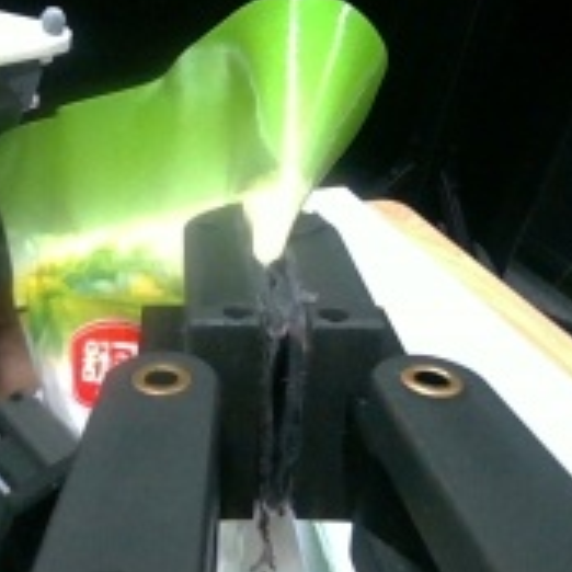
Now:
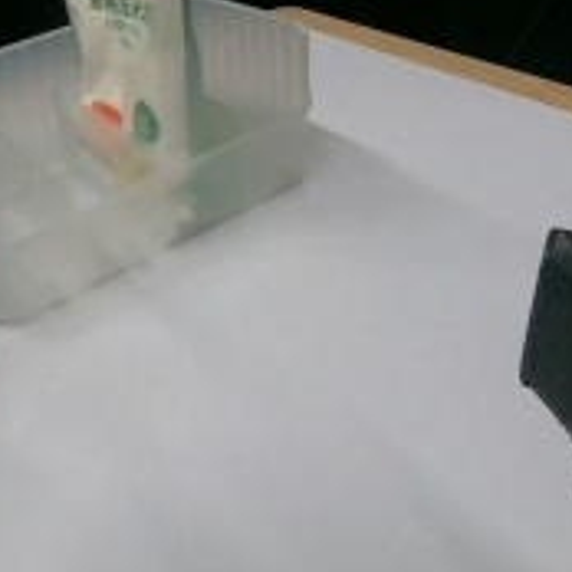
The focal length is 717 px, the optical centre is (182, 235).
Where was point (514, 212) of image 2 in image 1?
out of view
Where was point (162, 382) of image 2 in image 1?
out of view
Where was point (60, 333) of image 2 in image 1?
out of view
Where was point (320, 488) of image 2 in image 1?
out of view
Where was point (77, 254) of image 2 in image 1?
hidden
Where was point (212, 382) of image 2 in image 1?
out of view
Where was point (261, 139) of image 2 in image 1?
hidden
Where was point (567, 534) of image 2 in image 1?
out of view
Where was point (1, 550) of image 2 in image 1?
out of view
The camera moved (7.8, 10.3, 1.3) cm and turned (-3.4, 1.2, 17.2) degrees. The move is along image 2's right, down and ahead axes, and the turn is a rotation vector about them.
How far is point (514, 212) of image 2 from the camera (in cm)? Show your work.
Match in image 1: out of view, so can't triangulate
Estimated depth ≈ 39.1 cm
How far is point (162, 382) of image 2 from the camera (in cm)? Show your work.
Match in image 1: out of view, so can't triangulate
Estimated depth ≈ 32.0 cm
